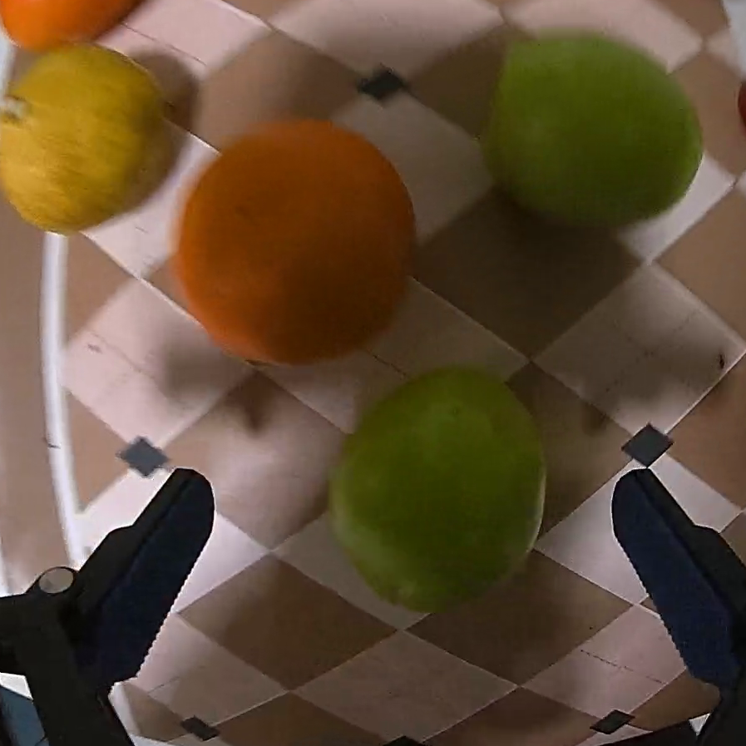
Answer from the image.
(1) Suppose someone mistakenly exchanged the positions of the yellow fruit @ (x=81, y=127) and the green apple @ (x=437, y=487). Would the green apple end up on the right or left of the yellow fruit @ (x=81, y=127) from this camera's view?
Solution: left
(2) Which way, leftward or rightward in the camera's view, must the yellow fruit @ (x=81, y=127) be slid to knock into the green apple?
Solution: rightward
